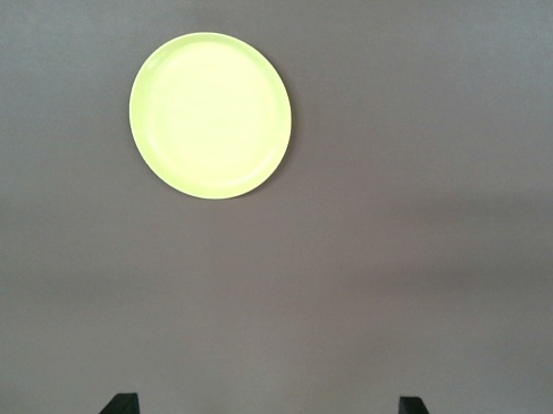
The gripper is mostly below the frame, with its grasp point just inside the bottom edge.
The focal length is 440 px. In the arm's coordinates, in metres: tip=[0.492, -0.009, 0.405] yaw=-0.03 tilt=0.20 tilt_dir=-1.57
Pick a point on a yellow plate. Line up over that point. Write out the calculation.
Yellow plate: pixel (211, 116)
Spot straight below the gripper: (288, 196)
Gap right in the picture ≈ -0.088 m
Gap up in the picture ≈ 0.096 m
Picture right, in the arm's axes = (cos(yaw), sin(yaw)) = (cos(-0.03), sin(-0.03)) = (1.000, -0.030)
Picture up, in the arm's axes = (-sin(yaw), cos(yaw)) = (0.030, 1.000)
Move = gap right * picture right + gap up * picture up = -0.088 * (1.000, -0.030) + 0.096 * (0.030, 1.000) = (-0.085, 0.099) m
Target = tip + move = (0.492, -0.009) + (-0.085, 0.099) = (0.407, 0.090) m
Distance to move = sqrt((-0.085)^2 + 0.099^2) = 0.130 m
Lined up before the move (within 0.02 m)? 0.130 >= 0.02, so no
